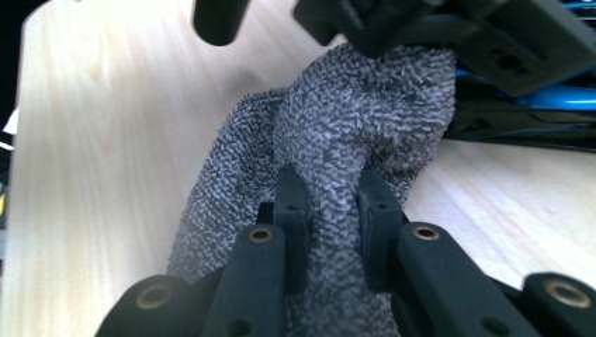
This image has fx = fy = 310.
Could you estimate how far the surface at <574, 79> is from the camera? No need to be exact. It's 10 cm away.
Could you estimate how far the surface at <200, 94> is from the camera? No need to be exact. It's 18 cm away.
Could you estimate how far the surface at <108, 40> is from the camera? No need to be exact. It's 25 cm away.
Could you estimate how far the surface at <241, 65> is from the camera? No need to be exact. It's 19 cm away.
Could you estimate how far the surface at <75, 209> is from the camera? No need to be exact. It's 17 cm away.
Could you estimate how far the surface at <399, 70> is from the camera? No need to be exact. It's 7 cm away.
